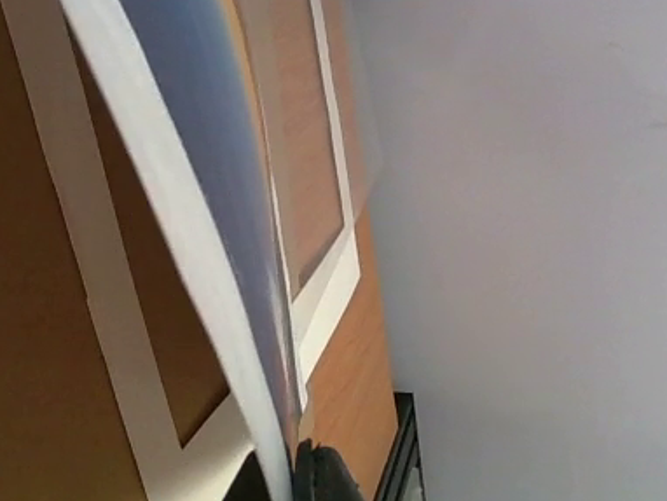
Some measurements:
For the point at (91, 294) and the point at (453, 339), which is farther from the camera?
the point at (453, 339)

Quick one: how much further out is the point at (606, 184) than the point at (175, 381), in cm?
about 29.3 centimetres

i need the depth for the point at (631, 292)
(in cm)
about 58.0 centimetres

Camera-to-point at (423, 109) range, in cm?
about 56.8 centimetres

